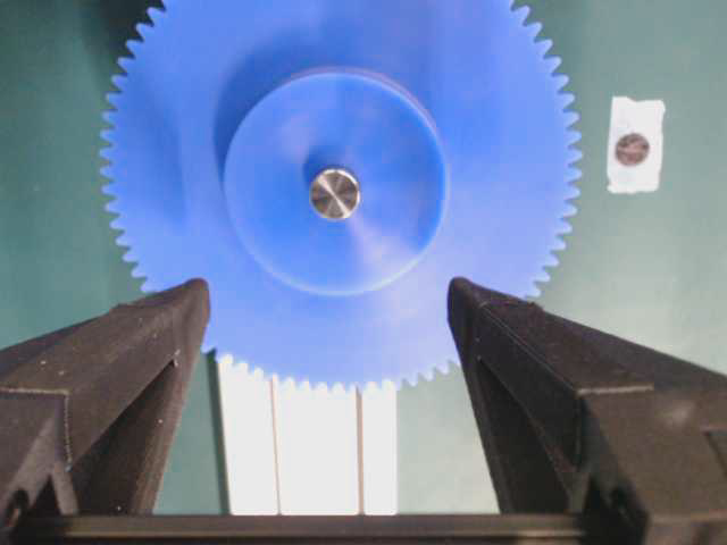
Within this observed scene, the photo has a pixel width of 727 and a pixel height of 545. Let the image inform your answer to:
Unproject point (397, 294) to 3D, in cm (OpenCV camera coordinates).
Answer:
(1.2, 0.7, 19.4)

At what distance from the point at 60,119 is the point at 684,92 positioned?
0.204 meters

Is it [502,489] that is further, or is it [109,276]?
[109,276]

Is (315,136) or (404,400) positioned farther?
(404,400)

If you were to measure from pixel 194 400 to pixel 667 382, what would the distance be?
19.7cm

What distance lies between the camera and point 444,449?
0.870 feet

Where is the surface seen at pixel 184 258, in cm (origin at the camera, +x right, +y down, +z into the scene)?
(-4.5, -0.3, 19.4)

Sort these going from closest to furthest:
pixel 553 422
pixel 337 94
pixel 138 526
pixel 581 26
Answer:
pixel 138 526, pixel 553 422, pixel 337 94, pixel 581 26

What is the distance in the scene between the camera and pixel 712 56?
223 mm

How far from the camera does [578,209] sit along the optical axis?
242 millimetres

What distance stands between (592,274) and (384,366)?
87mm

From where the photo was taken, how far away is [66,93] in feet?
0.795

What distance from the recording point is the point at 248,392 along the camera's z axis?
0.263 metres

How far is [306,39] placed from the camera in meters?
0.178

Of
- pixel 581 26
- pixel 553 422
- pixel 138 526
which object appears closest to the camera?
pixel 138 526

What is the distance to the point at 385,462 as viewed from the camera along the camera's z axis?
26.8cm

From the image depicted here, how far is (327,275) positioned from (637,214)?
0.115 meters

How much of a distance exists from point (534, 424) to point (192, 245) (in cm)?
10.6

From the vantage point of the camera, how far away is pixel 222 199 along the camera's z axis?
187mm

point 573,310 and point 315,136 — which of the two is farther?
point 573,310

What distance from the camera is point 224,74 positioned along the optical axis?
18.1 centimetres

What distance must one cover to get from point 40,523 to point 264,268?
110 mm

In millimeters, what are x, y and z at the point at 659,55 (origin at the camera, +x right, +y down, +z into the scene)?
(96, -66, 224)
